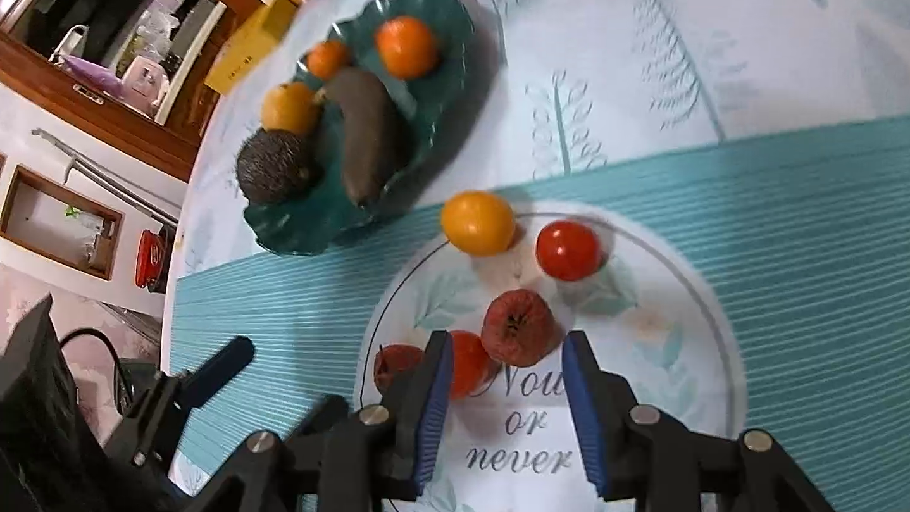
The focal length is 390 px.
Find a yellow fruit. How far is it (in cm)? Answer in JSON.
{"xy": [479, 223], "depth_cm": 17.1}
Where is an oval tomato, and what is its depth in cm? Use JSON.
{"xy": [471, 362], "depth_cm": 15.3}
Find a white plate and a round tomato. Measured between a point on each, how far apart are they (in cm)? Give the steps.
White plate: pixel (664, 356), depth: about 14.5 cm
Round tomato: pixel (567, 250), depth: about 15.5 cm
Offset across the image: about 6.0 cm
Depth offset = 15.5 - 14.5 = 1.0 cm
Straight-line distance = sqrt(offset across the image^2 + depth offset^2) = sqrt(6.0^2 + 1.0^2) = 6.1 cm
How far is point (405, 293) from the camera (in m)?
0.21
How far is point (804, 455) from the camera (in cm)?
10.5
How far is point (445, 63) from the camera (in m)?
0.24
